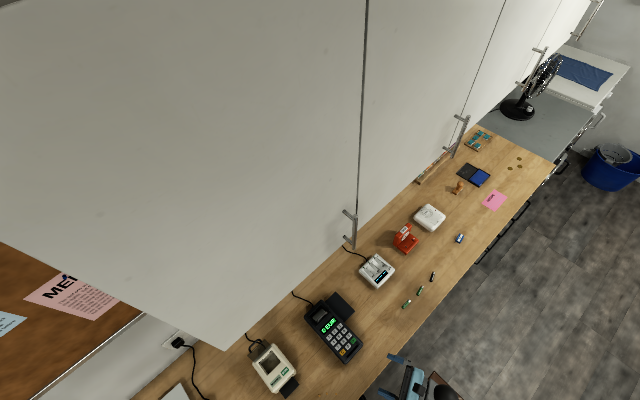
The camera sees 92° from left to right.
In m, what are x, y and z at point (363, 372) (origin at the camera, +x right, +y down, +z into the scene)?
(0.171, 0.677, 1.212)

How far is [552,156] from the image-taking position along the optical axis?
1.811 metres

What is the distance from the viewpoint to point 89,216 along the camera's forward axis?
0.978ft

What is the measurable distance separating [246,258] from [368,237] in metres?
1.064

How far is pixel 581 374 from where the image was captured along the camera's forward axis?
1908 mm

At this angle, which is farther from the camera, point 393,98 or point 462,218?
point 462,218

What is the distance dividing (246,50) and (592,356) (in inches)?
106.16

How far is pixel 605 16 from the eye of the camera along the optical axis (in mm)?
2202

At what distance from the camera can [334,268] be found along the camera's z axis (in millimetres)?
1462

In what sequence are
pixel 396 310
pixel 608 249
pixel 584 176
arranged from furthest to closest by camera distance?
pixel 584 176
pixel 608 249
pixel 396 310

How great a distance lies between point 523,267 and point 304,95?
2533 mm

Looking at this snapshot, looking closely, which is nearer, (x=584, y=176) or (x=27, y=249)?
(x=27, y=249)

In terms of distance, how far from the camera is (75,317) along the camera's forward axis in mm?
770

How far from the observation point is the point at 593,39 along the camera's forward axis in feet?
7.626

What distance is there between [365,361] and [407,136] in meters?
0.941

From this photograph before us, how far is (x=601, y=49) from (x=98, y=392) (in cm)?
361.7

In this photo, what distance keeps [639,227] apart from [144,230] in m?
3.416

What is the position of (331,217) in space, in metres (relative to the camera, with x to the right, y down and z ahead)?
(0.026, 0.040, 0.702)

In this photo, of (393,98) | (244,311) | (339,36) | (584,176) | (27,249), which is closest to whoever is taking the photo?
(27,249)

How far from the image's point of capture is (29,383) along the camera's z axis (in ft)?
2.600

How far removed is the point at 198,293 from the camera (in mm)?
508

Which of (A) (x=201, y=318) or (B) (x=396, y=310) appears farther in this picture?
(B) (x=396, y=310)

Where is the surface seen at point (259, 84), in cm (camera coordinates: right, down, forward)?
(-6.8, -12.9, 34.5)
